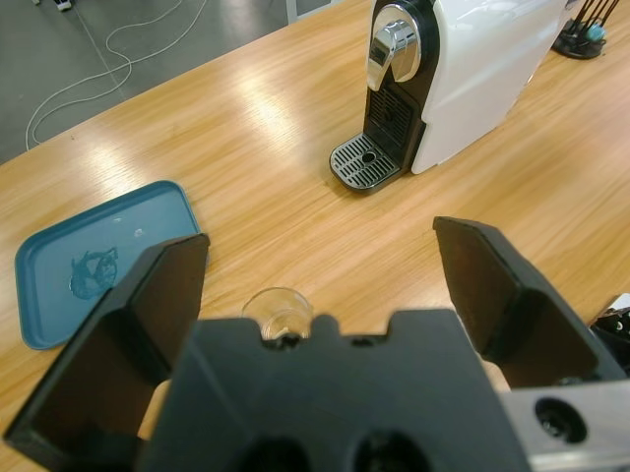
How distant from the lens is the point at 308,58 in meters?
0.528

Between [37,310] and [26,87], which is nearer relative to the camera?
[37,310]

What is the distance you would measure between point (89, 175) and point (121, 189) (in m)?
0.065

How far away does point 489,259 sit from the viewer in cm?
8.4

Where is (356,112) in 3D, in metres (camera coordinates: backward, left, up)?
(-0.474, -0.057, 0.231)

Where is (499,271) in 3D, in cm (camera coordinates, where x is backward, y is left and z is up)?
(-8.0, -4.8, -0.5)

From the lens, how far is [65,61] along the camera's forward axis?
1763mm

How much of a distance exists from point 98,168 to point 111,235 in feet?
0.425

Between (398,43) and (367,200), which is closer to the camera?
(398,43)

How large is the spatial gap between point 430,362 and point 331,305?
31.0 cm

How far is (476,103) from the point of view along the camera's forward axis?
348 mm

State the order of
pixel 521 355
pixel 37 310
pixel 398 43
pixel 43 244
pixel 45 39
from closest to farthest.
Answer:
pixel 521 355, pixel 398 43, pixel 37 310, pixel 43 244, pixel 45 39

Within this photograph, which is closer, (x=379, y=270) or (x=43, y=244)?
(x=379, y=270)

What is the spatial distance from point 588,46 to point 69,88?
92.58 inches

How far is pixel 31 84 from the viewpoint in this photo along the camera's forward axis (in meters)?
1.699

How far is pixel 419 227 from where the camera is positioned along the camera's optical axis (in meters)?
0.391

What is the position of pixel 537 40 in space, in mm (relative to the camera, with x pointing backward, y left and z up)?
(-314, -239, 237)

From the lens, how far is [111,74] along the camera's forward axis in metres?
1.688

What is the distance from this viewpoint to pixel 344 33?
1.805ft

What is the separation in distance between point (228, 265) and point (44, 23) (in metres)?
2.976

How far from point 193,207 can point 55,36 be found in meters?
2.607

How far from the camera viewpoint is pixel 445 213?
1.303 ft

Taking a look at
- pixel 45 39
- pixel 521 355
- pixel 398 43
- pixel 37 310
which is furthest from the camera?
pixel 45 39
